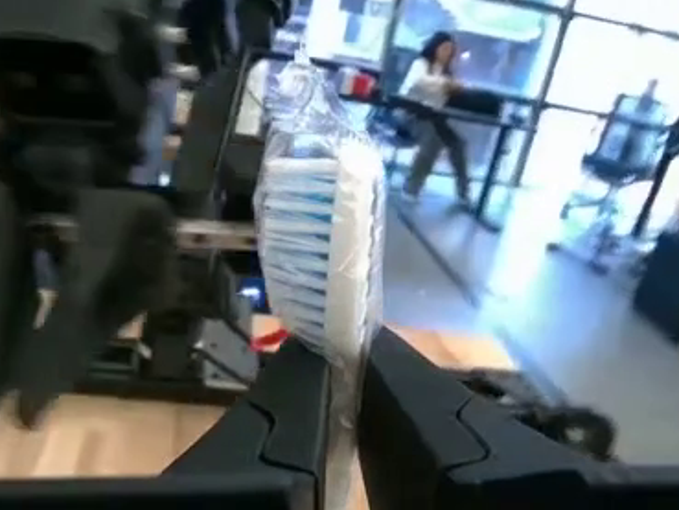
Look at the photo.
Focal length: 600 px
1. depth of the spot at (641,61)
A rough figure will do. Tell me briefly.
Estimated at 4.8 m.
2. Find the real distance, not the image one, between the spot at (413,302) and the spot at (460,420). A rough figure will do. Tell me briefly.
About 2.8 m.
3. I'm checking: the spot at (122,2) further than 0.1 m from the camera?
yep
